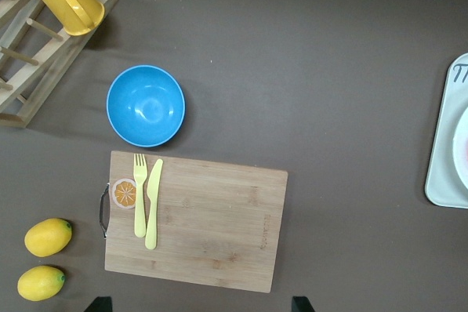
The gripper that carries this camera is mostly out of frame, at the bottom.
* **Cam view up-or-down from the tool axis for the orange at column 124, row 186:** Up
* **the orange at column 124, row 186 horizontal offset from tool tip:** Left: 174 mm
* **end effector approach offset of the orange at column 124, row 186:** 411 mm
